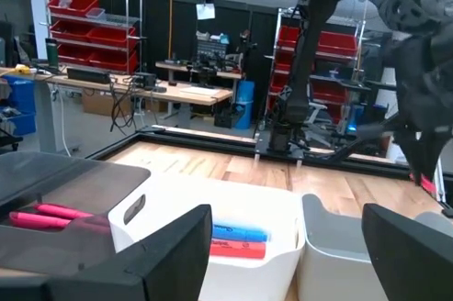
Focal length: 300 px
[request] Compute the distance along the gripper's forward axis from the finger tips to the red marker located at (51, 209). Give it in m. Round it. Format: JSON
[reply] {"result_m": 0.25}
[request] lateral delta fingertips to the red marker located at (51, 209)
Give it in m. Round it. Format: JSON Use signs: + is right.
[reply] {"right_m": -0.29}
